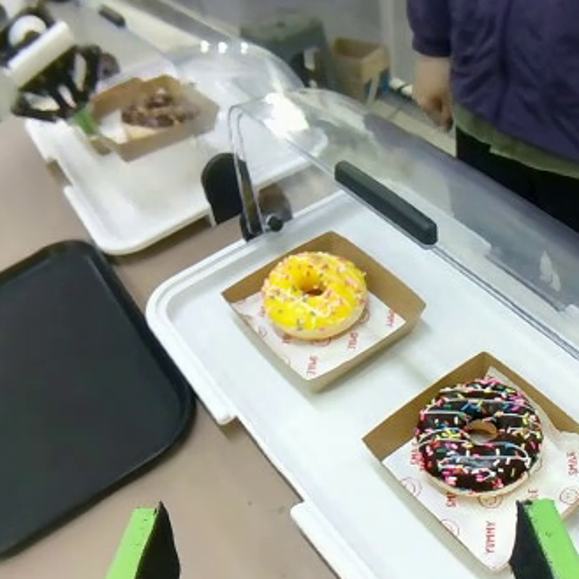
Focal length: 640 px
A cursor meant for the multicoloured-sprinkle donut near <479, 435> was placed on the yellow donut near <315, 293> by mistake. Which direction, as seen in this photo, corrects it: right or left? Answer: Right.
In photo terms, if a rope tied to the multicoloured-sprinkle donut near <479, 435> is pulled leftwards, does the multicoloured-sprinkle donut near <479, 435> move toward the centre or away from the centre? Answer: Toward the centre.
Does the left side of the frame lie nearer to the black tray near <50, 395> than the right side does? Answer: Yes.
